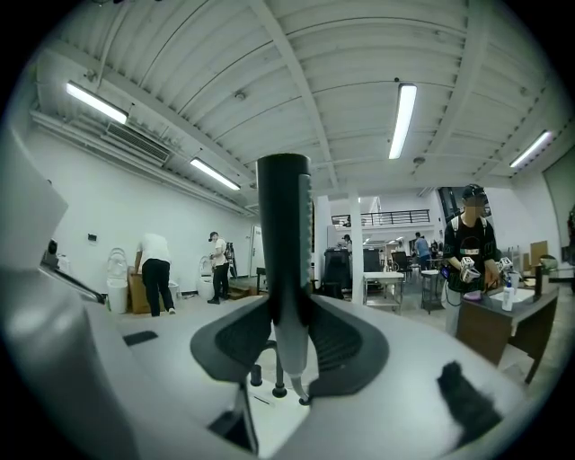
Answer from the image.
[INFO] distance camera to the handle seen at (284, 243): 0.07 m
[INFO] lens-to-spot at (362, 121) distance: 1.51 m
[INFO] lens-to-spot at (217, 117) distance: 1.49 m
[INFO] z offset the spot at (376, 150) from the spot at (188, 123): 0.54 m
